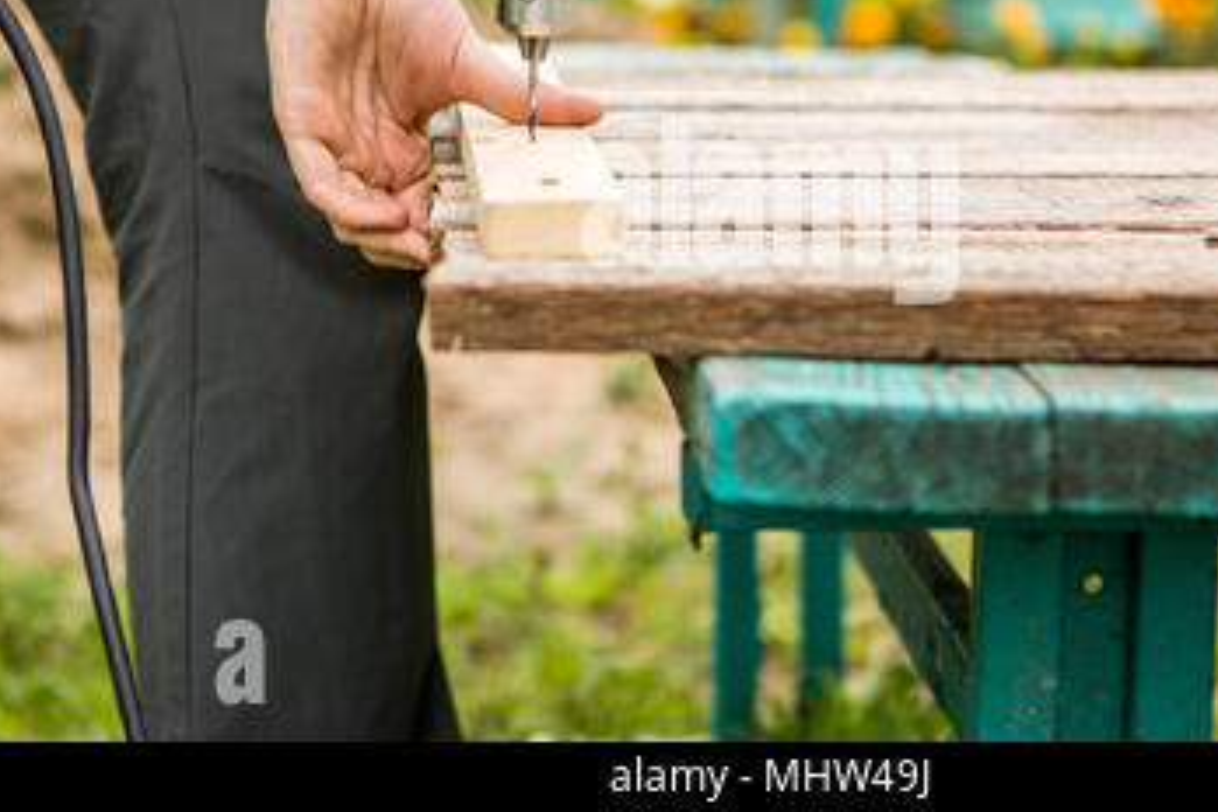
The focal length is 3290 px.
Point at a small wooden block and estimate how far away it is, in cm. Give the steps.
Position in the image: (540, 190)
Edge pixels: (460, 134), (621, 250)
Size in pixels = sqrt((621 - 460)**2 + (250 - 134)**2) = 198 px
Physical size ~ 7.3 cm
Distance from the camera = focal length * physical size / size in pixels = 3290 * 7.3 / 198 = 121.3 cm
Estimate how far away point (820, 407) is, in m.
1.142
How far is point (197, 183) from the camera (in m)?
1.504
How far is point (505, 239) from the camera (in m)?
1.219
